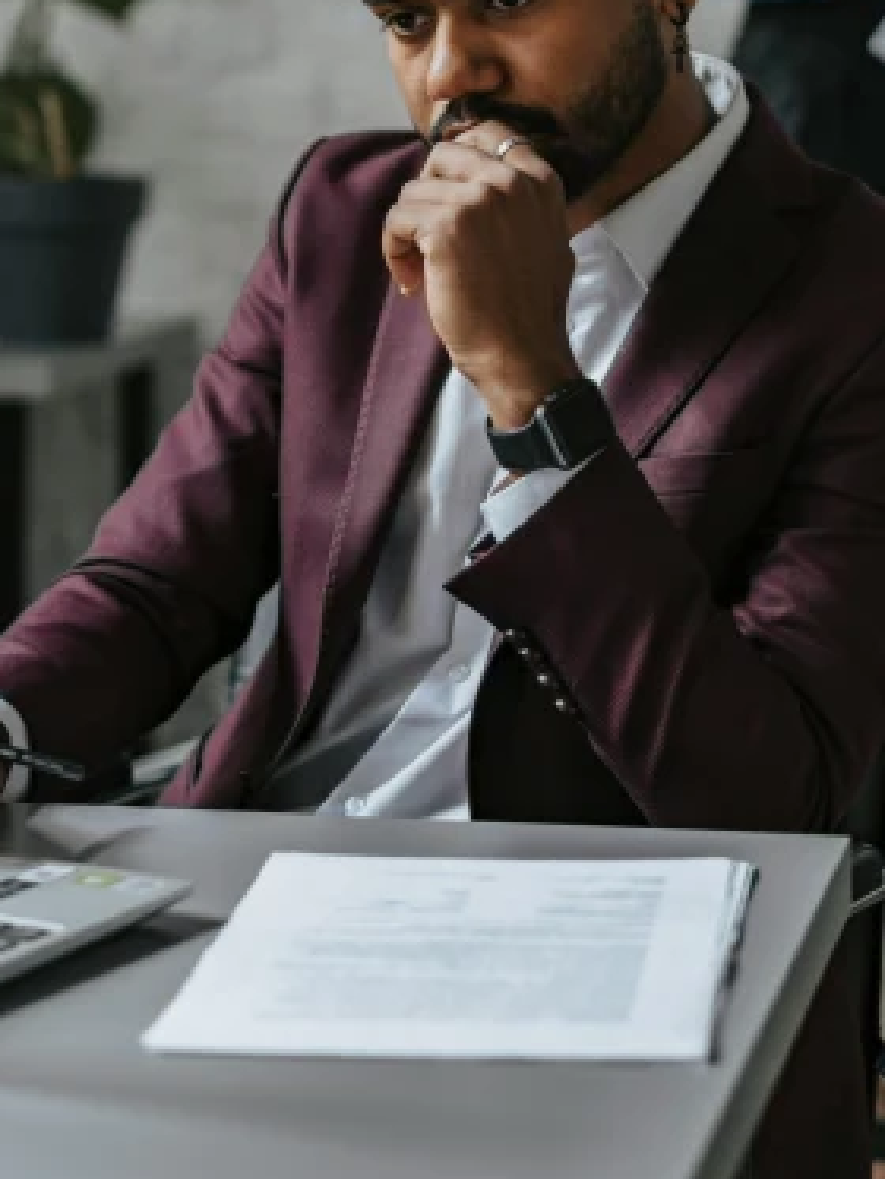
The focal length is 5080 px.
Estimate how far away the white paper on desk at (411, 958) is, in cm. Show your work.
Endpoints: (202, 954), (735, 961)
Physical span ≈ 24.5 cm
Apparent span = √((735 - 202)² + (961 - 954)²) = 533 px
Depth = focal length · physical span / apparent span = 5080 · 24.5 / 533 = 233.5 cm
